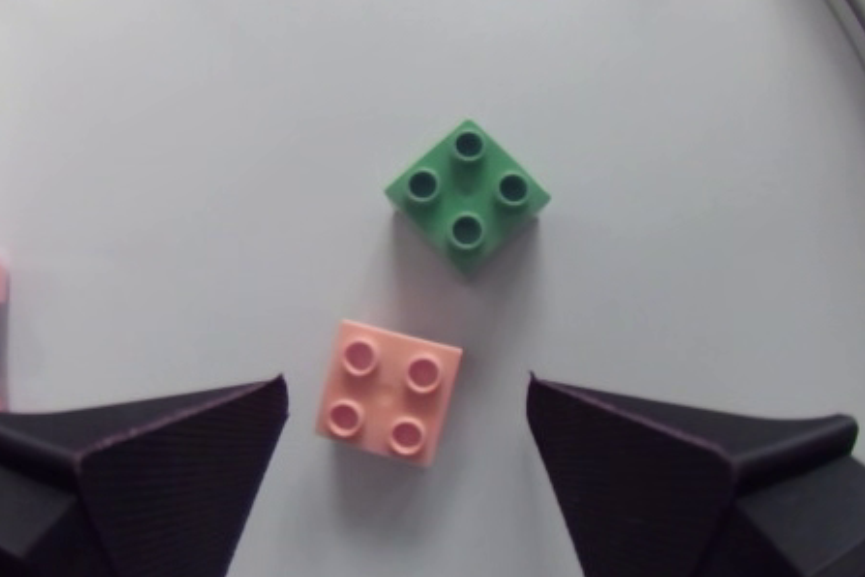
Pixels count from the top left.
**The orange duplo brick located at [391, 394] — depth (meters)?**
Roughly 0.104 m from the viewpoint.

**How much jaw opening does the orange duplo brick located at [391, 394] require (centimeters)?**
It's about 3.0 cm across.

